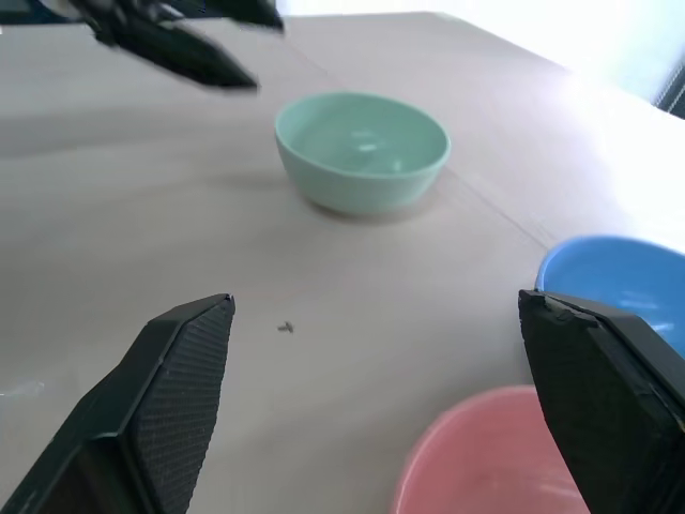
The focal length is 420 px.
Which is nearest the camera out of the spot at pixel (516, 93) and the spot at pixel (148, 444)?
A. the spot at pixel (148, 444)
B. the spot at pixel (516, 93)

A. the spot at pixel (148, 444)

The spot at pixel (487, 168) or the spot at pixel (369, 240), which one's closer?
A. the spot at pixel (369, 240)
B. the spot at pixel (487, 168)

A. the spot at pixel (369, 240)

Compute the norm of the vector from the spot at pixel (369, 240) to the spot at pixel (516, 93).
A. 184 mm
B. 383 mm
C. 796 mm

B. 383 mm

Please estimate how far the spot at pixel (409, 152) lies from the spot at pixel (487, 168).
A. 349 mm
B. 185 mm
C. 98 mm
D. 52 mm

C. 98 mm

